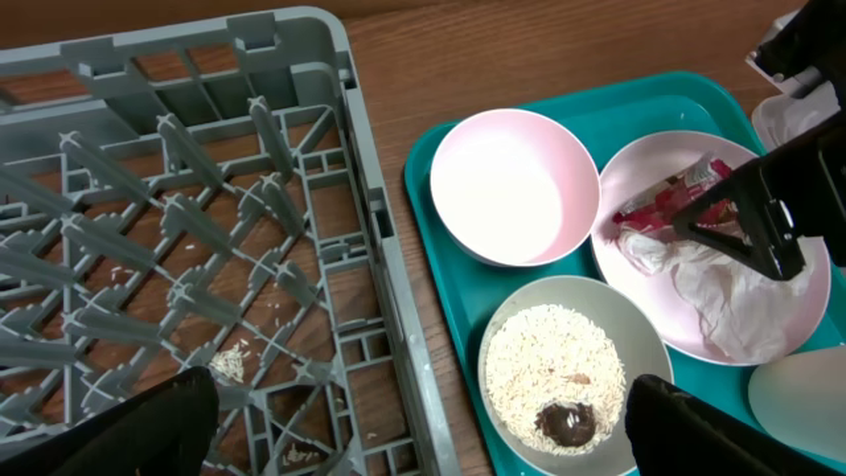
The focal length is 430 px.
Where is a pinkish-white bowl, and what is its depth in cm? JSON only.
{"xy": [516, 177], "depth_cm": 34.0}
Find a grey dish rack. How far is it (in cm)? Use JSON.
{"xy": [136, 113], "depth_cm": 30.5}
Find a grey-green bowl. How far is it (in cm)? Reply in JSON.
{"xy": [579, 292], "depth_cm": 28.6}
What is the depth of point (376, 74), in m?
0.38
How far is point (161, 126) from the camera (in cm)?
24.6
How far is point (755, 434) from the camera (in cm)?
6.7
